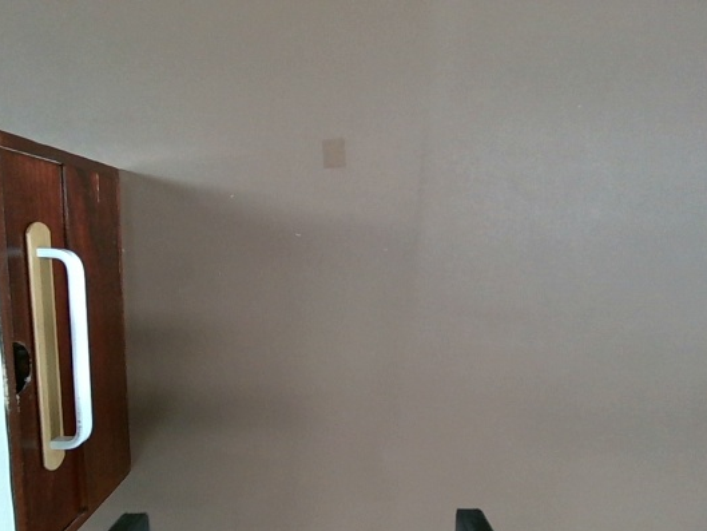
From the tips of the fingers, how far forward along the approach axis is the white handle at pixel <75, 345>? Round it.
27 cm

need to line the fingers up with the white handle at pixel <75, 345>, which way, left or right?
left

